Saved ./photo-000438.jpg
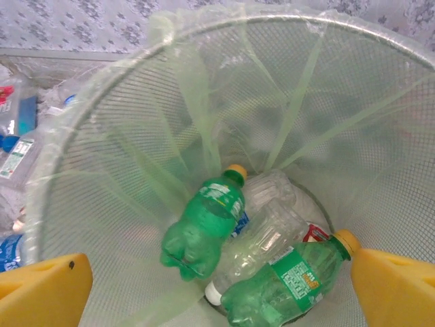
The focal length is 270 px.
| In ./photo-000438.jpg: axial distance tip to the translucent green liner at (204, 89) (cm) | 17.2 |
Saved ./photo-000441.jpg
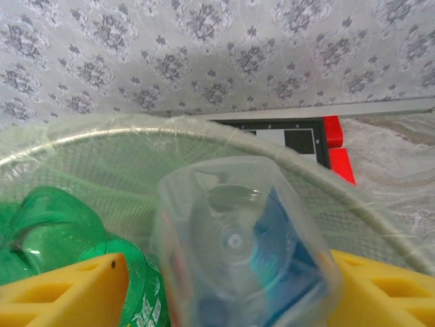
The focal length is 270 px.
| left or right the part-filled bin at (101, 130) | left |
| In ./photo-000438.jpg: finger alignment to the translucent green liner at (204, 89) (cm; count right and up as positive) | [-1.3, +3.1] |
